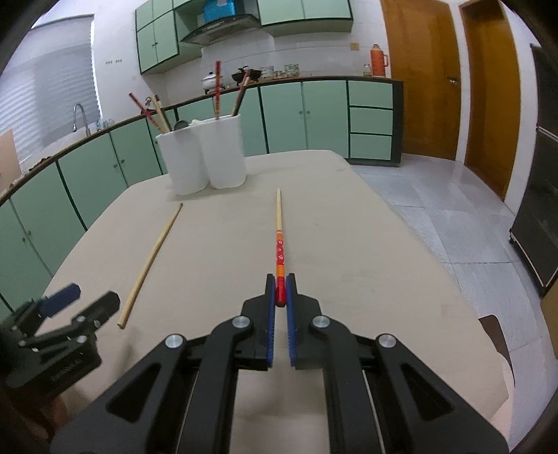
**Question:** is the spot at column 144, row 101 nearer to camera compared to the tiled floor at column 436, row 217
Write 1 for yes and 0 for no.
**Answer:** 0

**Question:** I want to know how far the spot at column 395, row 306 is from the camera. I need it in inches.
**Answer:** 5.8 inches

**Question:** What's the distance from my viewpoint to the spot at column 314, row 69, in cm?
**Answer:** 172.8 centimetres

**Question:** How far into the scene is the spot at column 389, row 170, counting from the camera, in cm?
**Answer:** 161.2 centimetres

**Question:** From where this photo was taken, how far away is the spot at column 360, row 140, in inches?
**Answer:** 63.0 inches

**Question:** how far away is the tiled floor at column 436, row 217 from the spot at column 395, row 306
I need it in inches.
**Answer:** 48.4 inches

